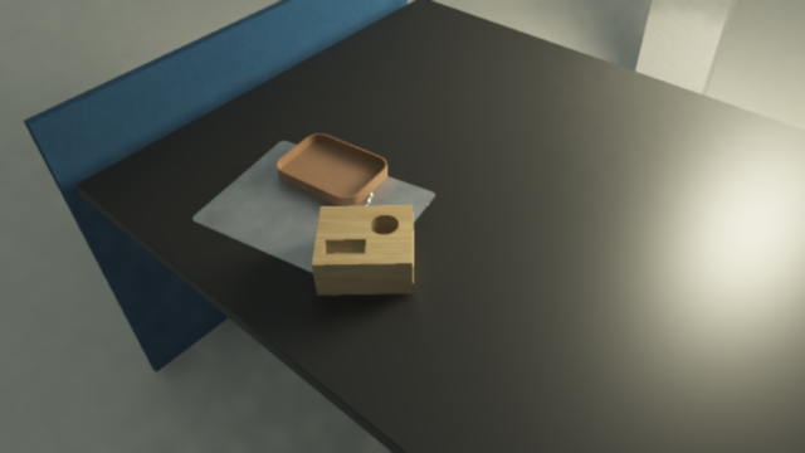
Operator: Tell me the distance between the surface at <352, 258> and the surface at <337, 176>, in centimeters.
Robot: about 27.0 centimetres
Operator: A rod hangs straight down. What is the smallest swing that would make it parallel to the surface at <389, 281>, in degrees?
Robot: about 0 deg
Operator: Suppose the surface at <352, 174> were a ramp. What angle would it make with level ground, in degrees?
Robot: about 0 deg
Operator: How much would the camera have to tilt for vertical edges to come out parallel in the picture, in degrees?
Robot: about 44 deg
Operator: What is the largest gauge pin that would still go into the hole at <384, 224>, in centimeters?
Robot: about 4.3 centimetres
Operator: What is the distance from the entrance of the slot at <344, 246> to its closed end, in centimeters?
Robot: about 1.4 centimetres
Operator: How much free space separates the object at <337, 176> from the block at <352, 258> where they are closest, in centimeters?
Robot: about 6.9 centimetres
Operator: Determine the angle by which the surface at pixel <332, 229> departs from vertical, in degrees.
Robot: about 90 deg
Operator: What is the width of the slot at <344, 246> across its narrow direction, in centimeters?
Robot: about 2.9 centimetres
